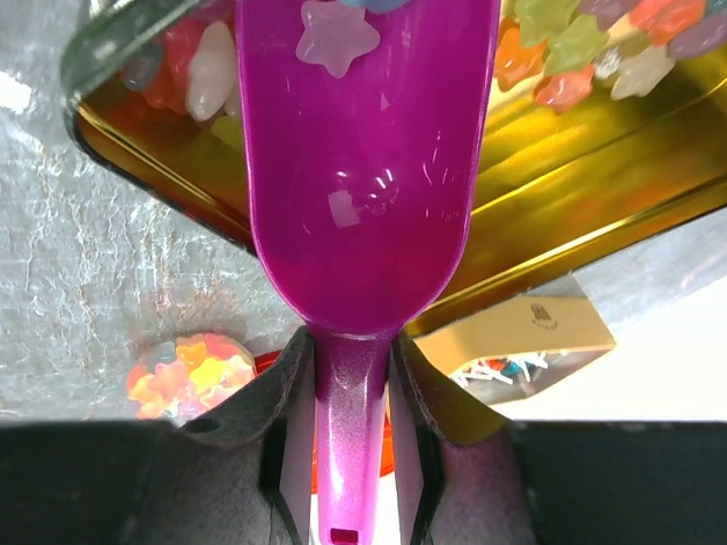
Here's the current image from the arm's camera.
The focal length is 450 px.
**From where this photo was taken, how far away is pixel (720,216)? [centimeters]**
Approximately 35.3 centimeters.

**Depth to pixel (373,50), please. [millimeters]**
Approximately 104 millimeters.

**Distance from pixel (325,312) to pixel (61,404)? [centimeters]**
Approximately 25.2 centimeters.

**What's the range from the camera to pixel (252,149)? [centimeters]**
Approximately 10.9 centimeters.

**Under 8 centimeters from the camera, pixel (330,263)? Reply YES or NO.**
NO.

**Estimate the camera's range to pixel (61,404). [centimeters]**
Approximately 27.9 centimeters.

